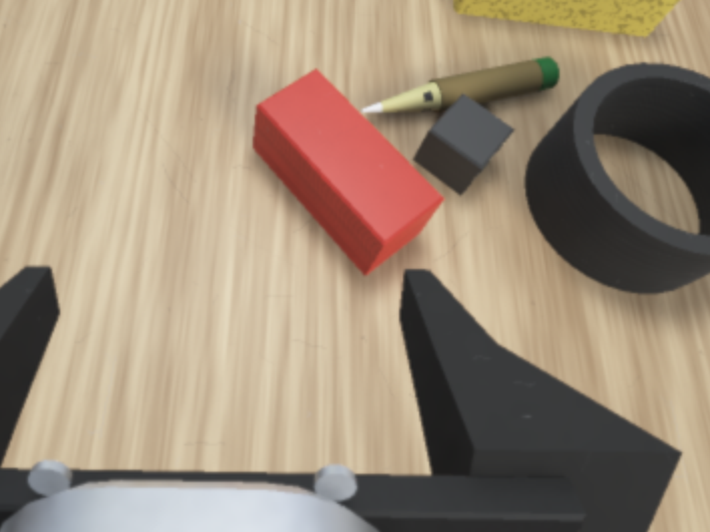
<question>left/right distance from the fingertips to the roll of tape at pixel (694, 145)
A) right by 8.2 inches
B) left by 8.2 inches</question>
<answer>A</answer>
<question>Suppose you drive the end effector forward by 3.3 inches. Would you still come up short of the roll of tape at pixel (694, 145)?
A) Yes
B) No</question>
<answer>A</answer>
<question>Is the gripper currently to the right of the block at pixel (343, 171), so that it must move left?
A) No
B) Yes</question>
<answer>A</answer>
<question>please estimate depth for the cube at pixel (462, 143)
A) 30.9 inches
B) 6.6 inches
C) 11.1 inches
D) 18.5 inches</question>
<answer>C</answer>
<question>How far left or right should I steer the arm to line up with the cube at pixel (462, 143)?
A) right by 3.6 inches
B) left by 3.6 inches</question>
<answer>A</answer>
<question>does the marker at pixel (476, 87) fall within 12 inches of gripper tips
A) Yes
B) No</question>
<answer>A</answer>
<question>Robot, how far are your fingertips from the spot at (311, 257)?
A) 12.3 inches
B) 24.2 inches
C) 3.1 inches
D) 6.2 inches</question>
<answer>D</answer>
